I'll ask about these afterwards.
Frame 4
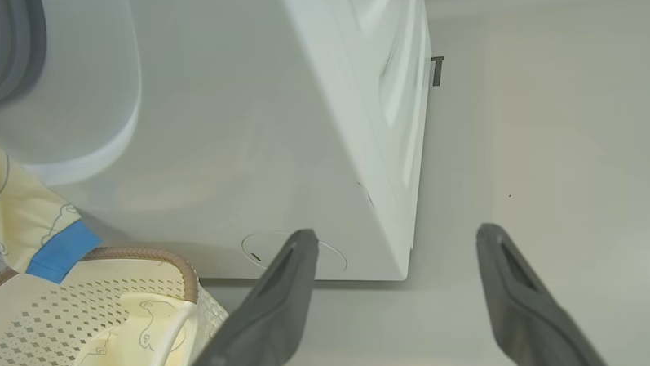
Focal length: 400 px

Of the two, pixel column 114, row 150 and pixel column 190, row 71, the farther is pixel column 114, row 150.
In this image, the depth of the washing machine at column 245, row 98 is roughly 25 cm.
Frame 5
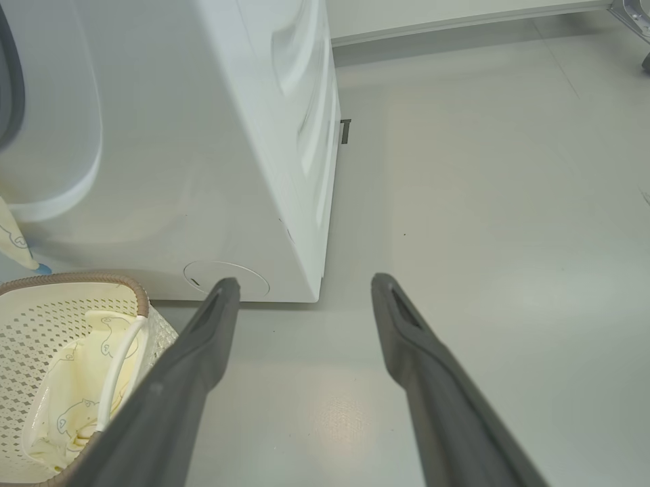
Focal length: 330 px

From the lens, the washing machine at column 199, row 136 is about 22 cm away.
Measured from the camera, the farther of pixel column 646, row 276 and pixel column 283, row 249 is pixel column 646, row 276.
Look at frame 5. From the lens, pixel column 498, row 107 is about 61 cm away.
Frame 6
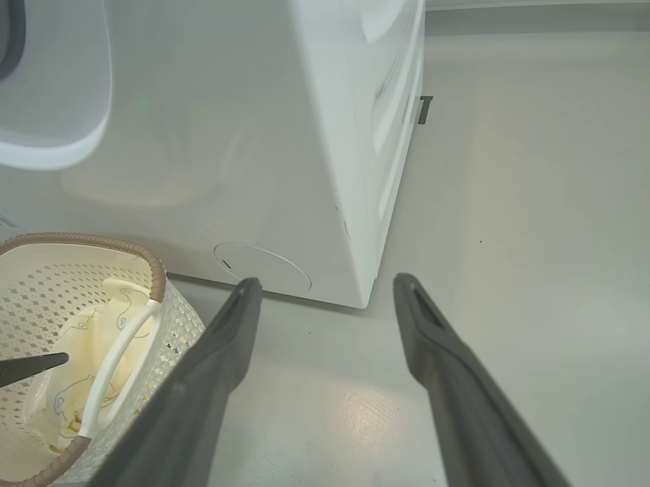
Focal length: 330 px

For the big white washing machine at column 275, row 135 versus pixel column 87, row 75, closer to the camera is the big white washing machine at column 275, row 135.
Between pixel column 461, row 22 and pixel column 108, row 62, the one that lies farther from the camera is pixel column 461, row 22.
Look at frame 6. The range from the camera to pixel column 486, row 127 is 50 cm.
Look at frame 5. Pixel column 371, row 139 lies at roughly 63 cm from the camera.
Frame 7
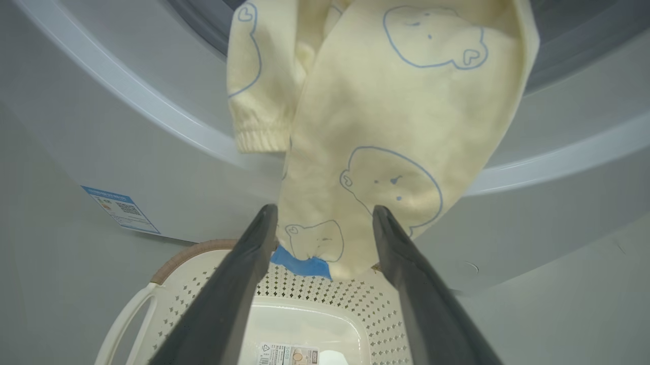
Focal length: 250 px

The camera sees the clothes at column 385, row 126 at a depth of 15 cm.
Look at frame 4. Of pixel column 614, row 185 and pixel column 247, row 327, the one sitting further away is pixel column 614, row 185.
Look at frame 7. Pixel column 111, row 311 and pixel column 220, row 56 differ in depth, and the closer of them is pixel column 220, row 56.
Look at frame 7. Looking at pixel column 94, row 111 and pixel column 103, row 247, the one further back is pixel column 103, row 247.
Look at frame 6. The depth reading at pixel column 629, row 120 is 45 cm.
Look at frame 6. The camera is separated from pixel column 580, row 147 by 44 cm.
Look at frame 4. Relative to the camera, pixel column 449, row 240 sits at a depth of 45 cm.
